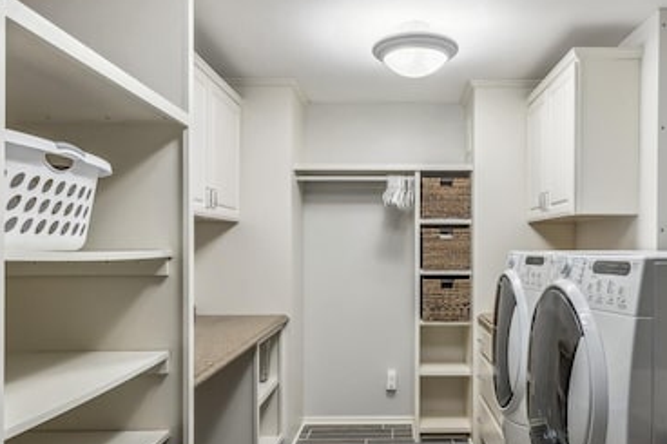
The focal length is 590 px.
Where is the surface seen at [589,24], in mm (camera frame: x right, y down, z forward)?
(1246, -953, 2824)

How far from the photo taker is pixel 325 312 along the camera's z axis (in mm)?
4258

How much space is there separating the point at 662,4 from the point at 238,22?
1931 millimetres

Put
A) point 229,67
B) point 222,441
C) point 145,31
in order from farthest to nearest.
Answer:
point 229,67 > point 222,441 > point 145,31

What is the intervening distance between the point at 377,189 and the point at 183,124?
260 cm

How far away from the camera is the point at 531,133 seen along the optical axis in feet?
11.7

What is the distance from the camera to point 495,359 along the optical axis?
246 cm

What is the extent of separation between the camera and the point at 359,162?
4.28m

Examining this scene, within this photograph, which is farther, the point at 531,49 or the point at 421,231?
the point at 421,231

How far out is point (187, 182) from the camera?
1733mm

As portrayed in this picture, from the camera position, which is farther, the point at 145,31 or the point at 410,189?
the point at 410,189

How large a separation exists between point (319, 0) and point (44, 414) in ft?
6.81

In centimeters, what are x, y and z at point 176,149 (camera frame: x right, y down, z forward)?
(-43, -20, 174)

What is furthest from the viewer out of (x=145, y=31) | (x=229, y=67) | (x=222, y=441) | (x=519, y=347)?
(x=229, y=67)

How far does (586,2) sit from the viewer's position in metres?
2.58

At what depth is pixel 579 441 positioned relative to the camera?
139cm

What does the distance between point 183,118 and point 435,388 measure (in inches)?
115

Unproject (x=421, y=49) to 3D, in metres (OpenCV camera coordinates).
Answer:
(0.42, -0.79, 2.78)

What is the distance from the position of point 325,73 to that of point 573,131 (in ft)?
5.04

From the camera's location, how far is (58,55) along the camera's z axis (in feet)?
3.75

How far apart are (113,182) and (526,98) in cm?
280

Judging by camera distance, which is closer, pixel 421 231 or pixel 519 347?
pixel 519 347

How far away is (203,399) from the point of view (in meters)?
3.06
